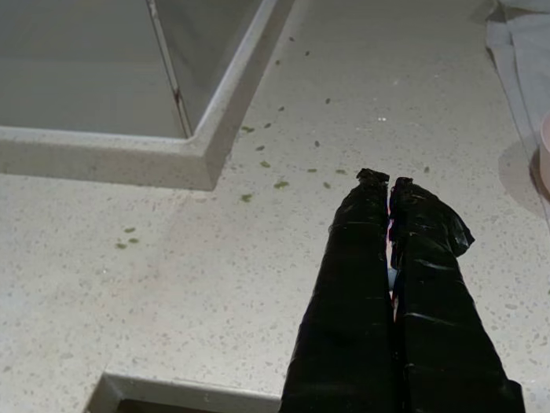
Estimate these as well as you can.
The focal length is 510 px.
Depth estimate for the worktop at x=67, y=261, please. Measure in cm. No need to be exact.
approximately 42 cm
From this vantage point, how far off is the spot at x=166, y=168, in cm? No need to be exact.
approximately 45 cm
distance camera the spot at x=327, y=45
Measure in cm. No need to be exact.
approximately 62 cm
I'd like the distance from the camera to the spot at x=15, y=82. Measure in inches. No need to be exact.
approximately 17 in
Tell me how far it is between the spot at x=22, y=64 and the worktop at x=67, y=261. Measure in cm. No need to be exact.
approximately 16 cm
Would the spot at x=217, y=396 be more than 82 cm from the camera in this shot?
no
